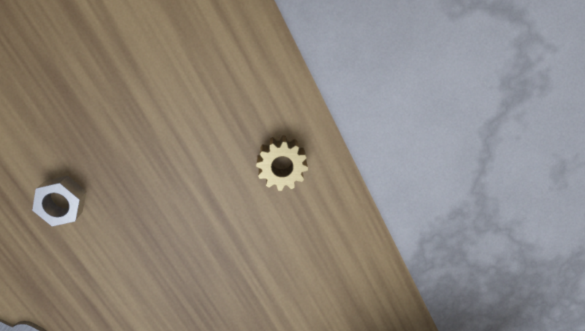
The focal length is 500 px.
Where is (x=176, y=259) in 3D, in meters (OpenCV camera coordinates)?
(-0.058, 0.047, 0.249)

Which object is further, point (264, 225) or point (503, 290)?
point (503, 290)

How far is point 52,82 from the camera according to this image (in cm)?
21.7

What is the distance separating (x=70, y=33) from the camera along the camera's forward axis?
21.1 centimetres

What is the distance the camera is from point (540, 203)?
0.249 metres

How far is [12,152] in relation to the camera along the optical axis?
227 mm

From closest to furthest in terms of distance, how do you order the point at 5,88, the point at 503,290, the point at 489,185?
1. the point at 5,88
2. the point at 489,185
3. the point at 503,290

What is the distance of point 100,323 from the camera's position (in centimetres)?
26.0

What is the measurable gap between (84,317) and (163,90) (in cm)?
12.9

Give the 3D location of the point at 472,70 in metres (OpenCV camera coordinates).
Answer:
(0.081, -0.043, 0.225)

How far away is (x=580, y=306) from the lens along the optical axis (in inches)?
10.66

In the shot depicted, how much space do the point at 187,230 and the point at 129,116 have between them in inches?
2.42

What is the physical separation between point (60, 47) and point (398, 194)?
0.548 feet

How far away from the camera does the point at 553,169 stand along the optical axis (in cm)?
24.3

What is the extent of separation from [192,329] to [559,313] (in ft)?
0.650

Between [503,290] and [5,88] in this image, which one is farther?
[503,290]

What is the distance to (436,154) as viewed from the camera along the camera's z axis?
0.237 meters
